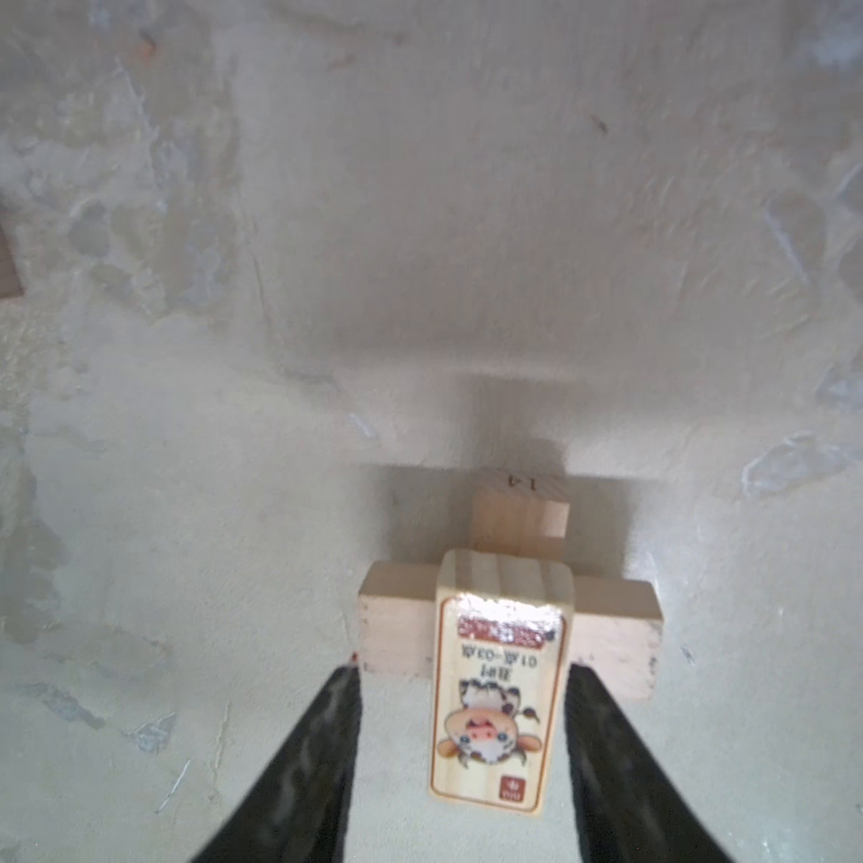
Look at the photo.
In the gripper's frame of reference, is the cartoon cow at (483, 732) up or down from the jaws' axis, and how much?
down by 2.3 cm
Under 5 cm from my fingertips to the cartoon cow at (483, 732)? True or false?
true
